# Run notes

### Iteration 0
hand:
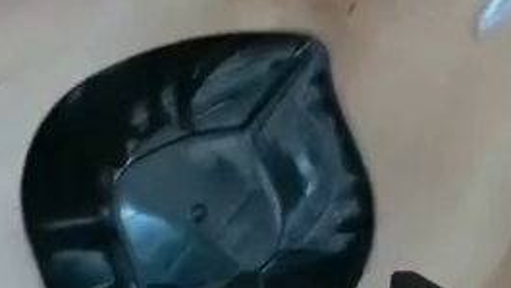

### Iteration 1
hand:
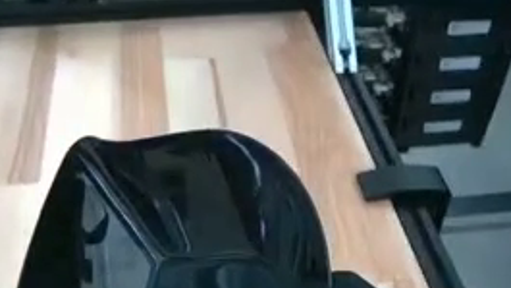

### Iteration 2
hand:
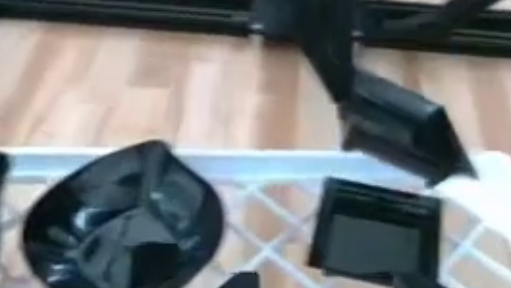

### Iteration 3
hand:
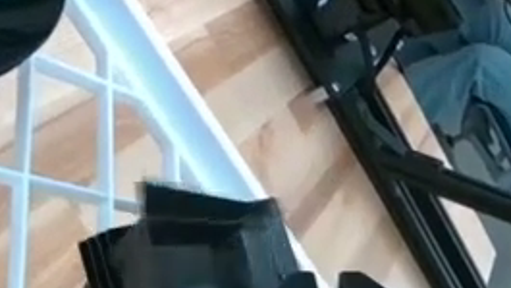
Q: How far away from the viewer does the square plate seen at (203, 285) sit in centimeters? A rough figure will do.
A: Its depth is about 15 cm.
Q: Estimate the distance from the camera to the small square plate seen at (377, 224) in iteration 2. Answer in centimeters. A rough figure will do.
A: Roughly 32 cm from the viewpoint.
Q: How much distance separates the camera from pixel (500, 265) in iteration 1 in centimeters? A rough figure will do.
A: Looks like 138 cm.
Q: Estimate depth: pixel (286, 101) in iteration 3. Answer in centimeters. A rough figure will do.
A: Maybe 53 cm.
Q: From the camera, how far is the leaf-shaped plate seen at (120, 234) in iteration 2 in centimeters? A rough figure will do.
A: The depth is 28 cm.
